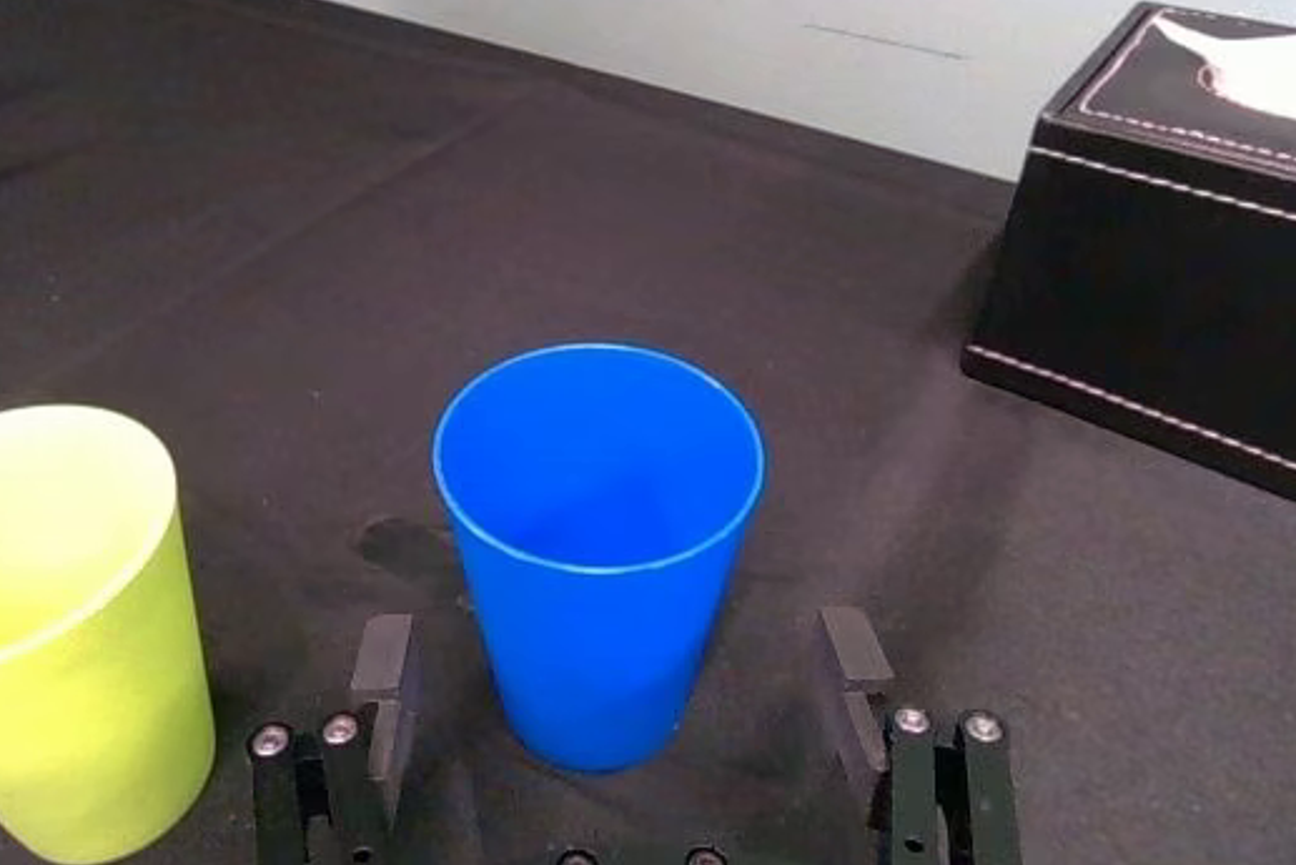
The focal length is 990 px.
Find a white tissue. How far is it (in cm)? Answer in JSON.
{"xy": [1272, 73], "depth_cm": 29.0}
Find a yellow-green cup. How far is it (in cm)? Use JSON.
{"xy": [3, 620], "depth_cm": 21.0}
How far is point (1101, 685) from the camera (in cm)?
24.1
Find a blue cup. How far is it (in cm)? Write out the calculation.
Pixel: (602, 532)
Edges: (564, 343), (676, 731)
Apparent size = √((676 − 564)² + (731 − 343)²) = 404 px
Actual size ≈ 9.2 cm
Distance = focal length × actual size ÷ apparent size = 990 × 9.2 ÷ 404 = 22.5 cm
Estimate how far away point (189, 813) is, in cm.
21.6
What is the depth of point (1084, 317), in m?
0.300
